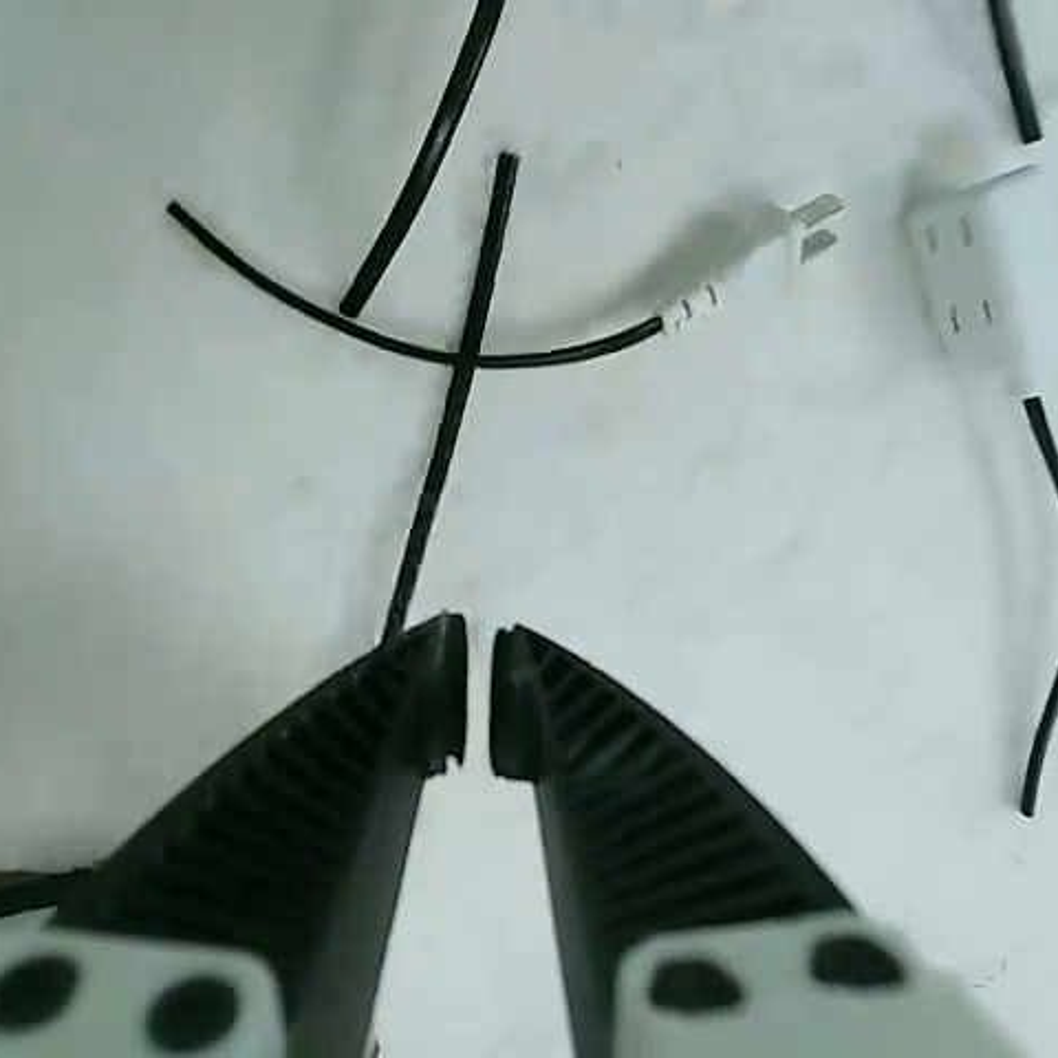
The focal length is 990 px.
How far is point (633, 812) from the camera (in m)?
0.098
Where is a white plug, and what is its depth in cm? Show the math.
Location: (787, 236)
Edges: (692, 323), (831, 197)
Size in pixels = √((831 − 692)² + (323 − 197)²) = 188 px
Actual size ≈ 4.8 cm
Distance = focal length × actual size / size in pixels = 990 × 4.8 / 188 = 25.3 cm
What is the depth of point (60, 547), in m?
0.234
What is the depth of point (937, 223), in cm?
25.9
